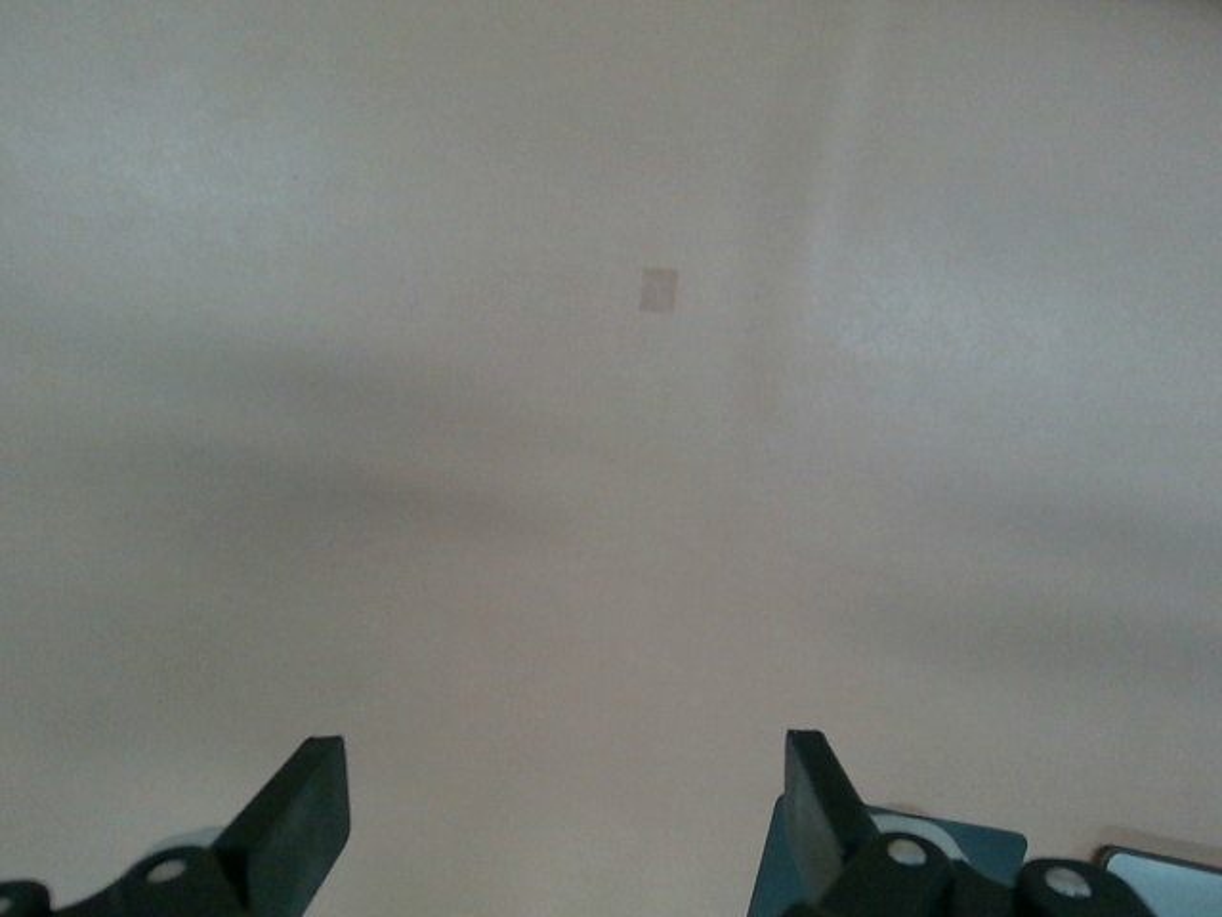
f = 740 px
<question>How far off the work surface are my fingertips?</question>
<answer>37 cm</answer>
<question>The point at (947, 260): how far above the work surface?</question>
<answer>0 cm</answer>
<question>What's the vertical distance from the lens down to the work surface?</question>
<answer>52 cm</answer>
